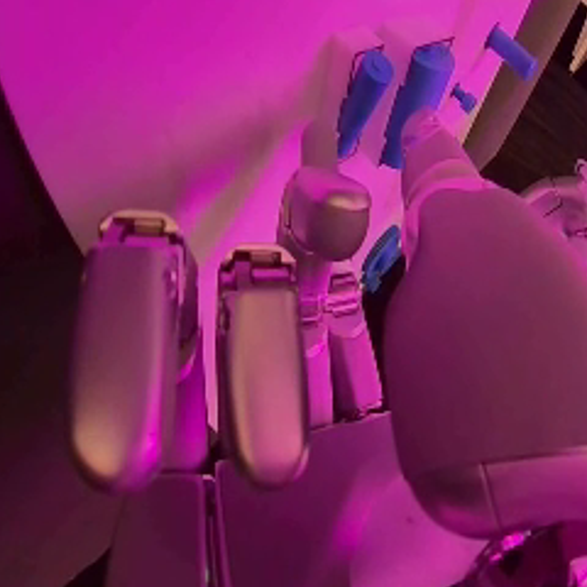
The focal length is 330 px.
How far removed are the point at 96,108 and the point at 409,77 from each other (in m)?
0.13

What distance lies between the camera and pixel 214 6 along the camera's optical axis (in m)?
0.08

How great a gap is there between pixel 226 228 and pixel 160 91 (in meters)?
0.07

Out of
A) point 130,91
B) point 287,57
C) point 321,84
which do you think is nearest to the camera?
point 130,91

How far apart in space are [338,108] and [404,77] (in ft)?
0.11

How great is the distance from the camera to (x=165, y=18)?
7.4 centimetres

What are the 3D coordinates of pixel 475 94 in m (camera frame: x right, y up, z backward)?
(0.170, 0.153, -0.256)

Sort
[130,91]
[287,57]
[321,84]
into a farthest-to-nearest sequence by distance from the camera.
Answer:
[321,84], [287,57], [130,91]

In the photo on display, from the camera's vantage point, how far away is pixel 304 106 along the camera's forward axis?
0.13 metres

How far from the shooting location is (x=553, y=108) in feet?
4.83

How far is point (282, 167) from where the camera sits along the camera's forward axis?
0.503 ft

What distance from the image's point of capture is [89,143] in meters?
0.08

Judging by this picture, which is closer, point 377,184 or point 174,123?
point 174,123

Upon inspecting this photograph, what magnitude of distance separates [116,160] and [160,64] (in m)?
0.03

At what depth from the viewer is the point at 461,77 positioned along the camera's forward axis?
20.1 centimetres

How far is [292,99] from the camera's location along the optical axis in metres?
0.13

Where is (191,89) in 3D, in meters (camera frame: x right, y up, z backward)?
(-0.034, 0.049, -0.094)

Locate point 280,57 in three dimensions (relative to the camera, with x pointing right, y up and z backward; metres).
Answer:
(-0.008, 0.067, -0.107)

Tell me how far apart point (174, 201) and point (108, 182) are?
0.03 meters

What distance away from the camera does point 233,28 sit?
0.09 meters

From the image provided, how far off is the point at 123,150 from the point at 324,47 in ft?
0.27

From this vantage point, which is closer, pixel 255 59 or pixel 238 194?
pixel 255 59

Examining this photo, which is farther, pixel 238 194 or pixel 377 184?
pixel 377 184
